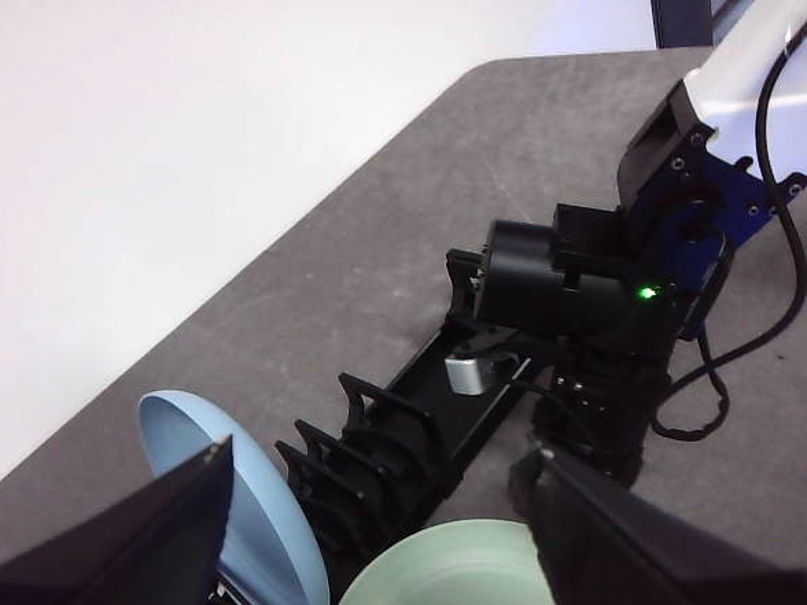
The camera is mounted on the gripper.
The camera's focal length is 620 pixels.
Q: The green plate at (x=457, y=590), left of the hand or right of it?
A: Right, judging by the image.
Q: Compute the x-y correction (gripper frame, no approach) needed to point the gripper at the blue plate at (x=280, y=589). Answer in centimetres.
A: The alignment correction needed for the blue plate at (x=280, y=589) in the gripper's own frame is 7.0 cm to the left and 25.7 cm down.
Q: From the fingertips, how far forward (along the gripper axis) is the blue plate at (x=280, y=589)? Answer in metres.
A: Around 0.238 m to go.
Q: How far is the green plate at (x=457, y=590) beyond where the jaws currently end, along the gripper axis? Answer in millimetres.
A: Looks like 234 mm.
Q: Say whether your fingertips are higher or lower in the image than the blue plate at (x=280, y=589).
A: The fingertips are higher in the image.
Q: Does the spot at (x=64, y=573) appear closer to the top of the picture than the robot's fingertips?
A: No.
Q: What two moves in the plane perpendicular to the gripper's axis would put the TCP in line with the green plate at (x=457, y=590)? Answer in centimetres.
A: Shift 5.6 cm to the right and 25.5 cm down.
